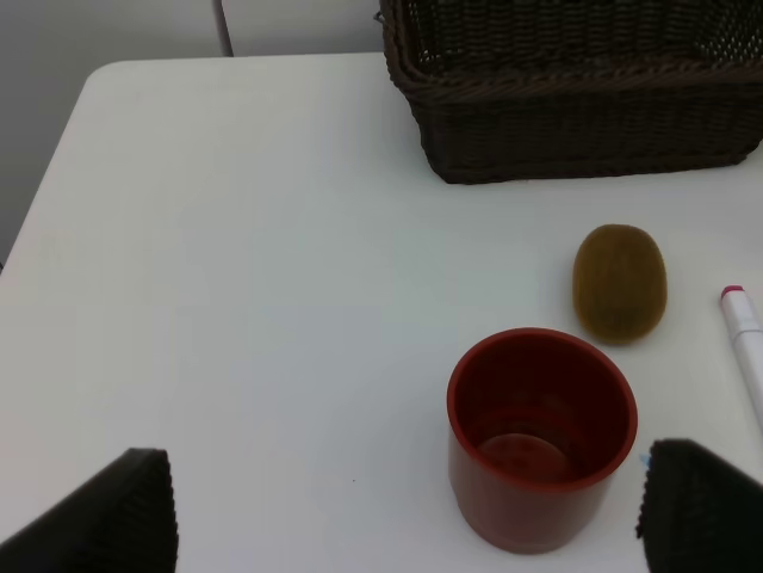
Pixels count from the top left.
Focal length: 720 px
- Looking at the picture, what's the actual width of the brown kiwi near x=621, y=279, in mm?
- 54 millimetres
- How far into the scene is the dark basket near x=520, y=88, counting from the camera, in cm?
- 45.4 centimetres
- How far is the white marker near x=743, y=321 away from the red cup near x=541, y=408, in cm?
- 14.7 centimetres
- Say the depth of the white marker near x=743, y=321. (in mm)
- 439 millimetres
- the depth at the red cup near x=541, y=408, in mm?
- 389 millimetres
